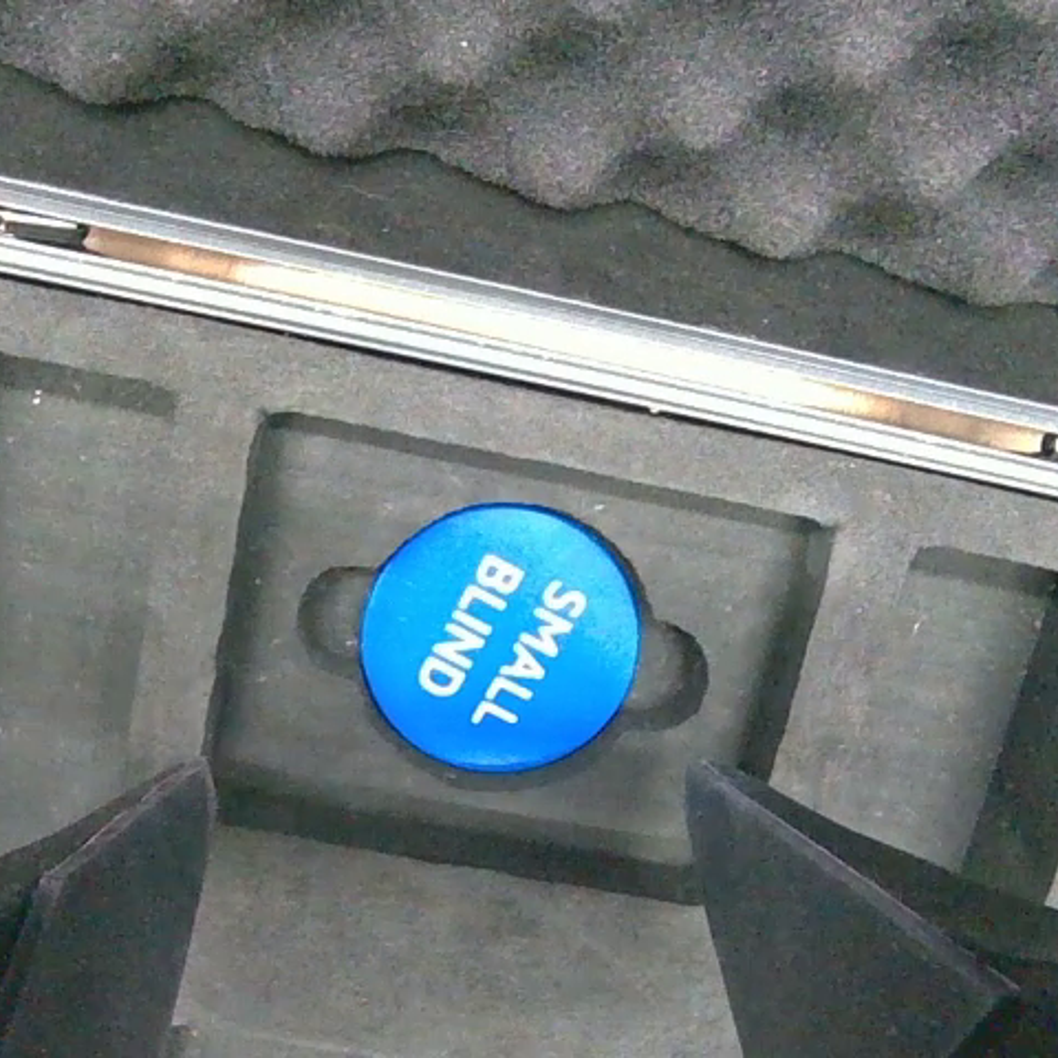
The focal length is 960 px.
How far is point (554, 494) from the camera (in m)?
0.158
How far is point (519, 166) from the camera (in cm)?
13.4
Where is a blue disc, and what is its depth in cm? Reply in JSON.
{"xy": [503, 611], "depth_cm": 16.6}
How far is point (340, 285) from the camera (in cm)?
13.6
